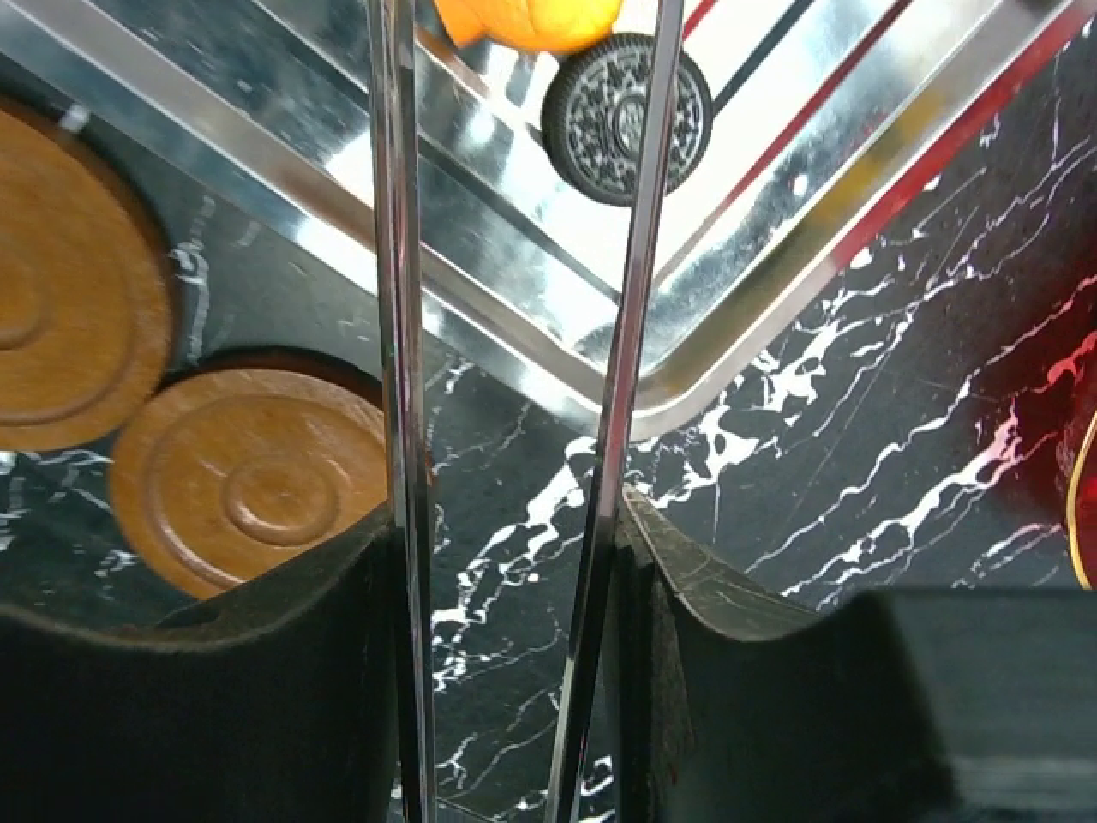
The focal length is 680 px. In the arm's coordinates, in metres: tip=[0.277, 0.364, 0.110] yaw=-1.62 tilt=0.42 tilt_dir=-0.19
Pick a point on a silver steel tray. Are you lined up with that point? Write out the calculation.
Silver steel tray: at (847, 98)
Spot straight below the gripper: (503, 356)
Error right in the picture ≈ 0.104 m
Error up in the picture ≈ 0.079 m
Picture right, in the arm's axes = (cos(yaw), sin(yaw)) = (cos(-1.62), sin(-1.62)) = (-0.049, -0.999)
Picture up, in the arm's axes = (-sin(yaw), cos(yaw)) = (0.999, -0.049)
Move = error right × picture right + error up × picture up = 0.104 × (-0.049, -0.999) + 0.079 × (0.999, -0.049) = (0.074, -0.108) m
Goal = tip + move = (0.277, 0.364) + (0.074, -0.108) = (0.351, 0.256) m
Distance to move = √(0.074² + (-0.108)²) = 0.131 m
Lined up (within 0.02 m)? 0.131 ≥ 0.02, so no
